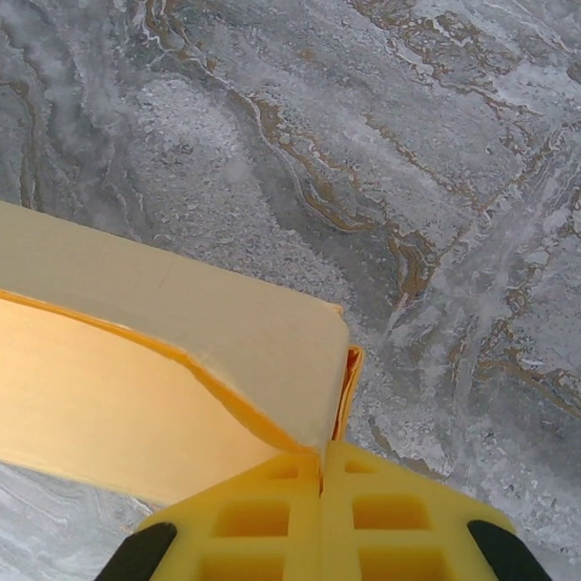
delta to the box located at <108, 363> (gripper frame) ... 0.04 m left, 0.02 m up, 0.00 m forward
